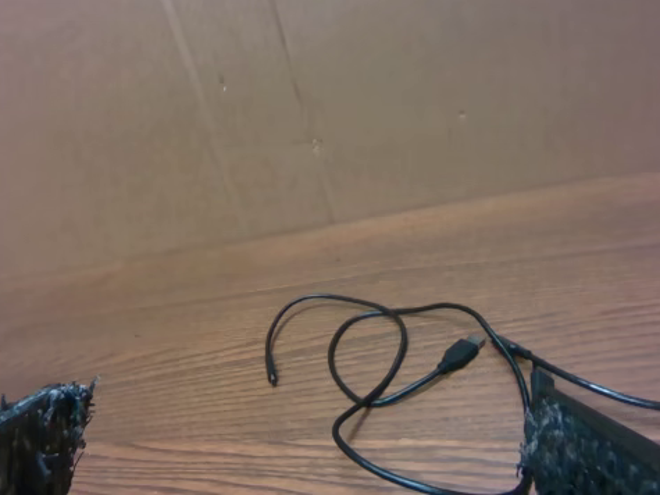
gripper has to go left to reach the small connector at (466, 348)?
No.
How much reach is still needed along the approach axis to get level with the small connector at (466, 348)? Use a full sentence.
The along-axis distance from the fingertips to the small connector at (466, 348) works out to 21.3 cm.
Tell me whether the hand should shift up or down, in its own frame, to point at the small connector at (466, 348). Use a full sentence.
For pointing at the small connector at (466, 348), the required vertical shift in the gripper's own frame is down.
